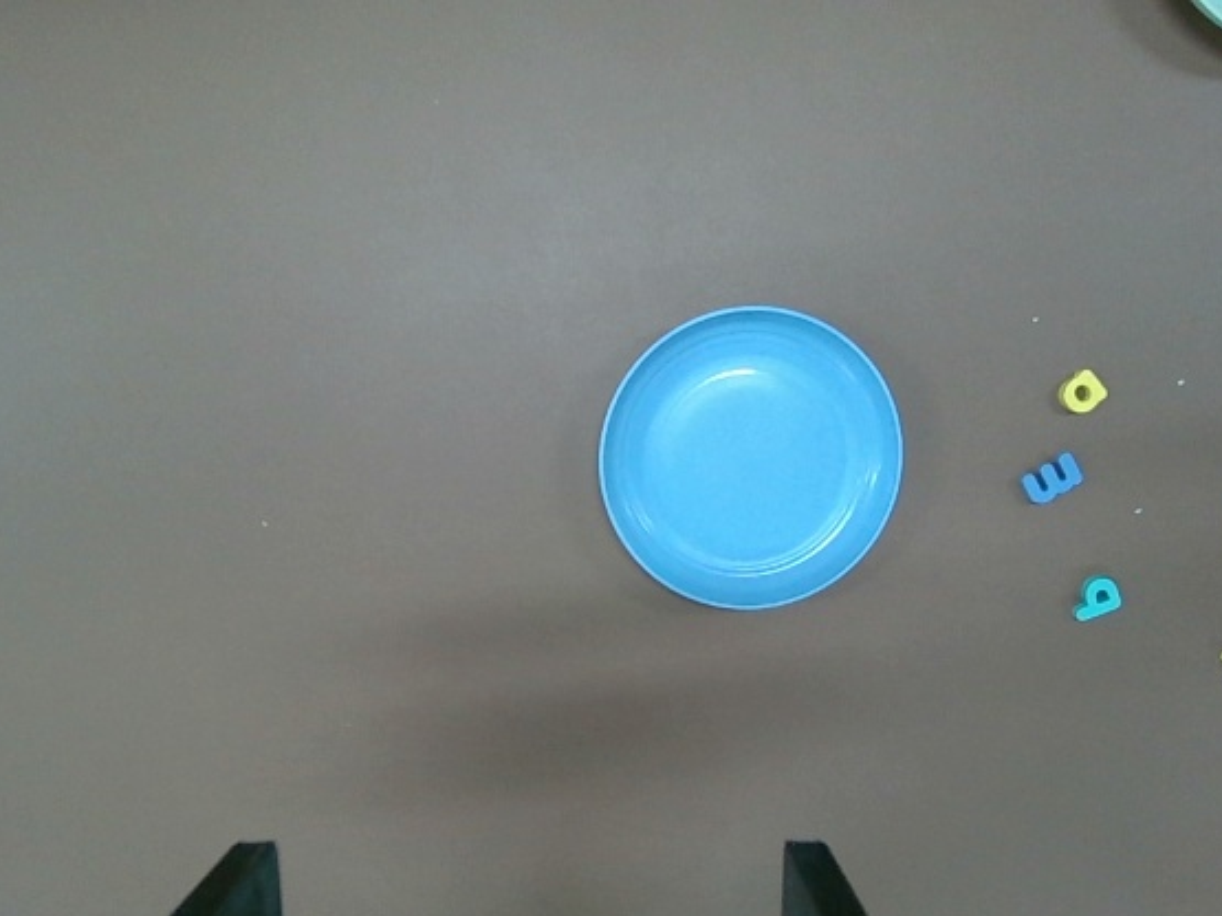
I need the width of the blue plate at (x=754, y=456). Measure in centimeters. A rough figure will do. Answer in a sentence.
The true width of the blue plate at (x=754, y=456) is 20 centimeters.
